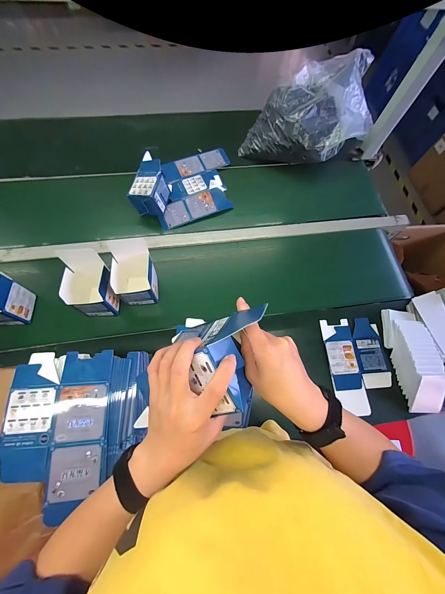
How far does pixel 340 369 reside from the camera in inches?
23.67

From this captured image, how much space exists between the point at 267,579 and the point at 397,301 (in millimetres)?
702

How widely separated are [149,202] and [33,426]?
565mm

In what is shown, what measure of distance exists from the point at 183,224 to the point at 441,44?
756 mm

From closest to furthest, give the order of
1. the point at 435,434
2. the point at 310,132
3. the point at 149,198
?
the point at 149,198, the point at 310,132, the point at 435,434

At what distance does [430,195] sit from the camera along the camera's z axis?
1.503 metres

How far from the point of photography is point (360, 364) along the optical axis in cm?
61.0

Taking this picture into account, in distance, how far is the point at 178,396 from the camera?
231 mm

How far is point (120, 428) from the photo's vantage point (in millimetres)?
412

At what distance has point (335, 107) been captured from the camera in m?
0.739

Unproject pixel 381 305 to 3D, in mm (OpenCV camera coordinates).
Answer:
(444, 24, 669)

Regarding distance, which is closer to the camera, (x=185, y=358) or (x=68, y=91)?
(x=185, y=358)

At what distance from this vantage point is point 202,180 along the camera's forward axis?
75.5 cm

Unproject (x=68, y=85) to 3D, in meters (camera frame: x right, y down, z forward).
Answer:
(-1.221, -1.677, 1.901)

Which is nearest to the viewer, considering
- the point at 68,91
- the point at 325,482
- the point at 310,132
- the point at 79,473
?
the point at 325,482

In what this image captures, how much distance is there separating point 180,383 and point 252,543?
0.129 m

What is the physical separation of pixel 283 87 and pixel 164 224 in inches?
21.78

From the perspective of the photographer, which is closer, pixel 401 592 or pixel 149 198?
pixel 401 592

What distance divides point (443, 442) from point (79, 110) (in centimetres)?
324.0

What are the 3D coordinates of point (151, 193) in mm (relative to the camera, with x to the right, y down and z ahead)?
(-192, -280, 651)

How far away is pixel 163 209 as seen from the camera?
70.5 centimetres

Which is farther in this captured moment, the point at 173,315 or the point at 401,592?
the point at 173,315

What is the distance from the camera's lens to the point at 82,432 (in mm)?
387
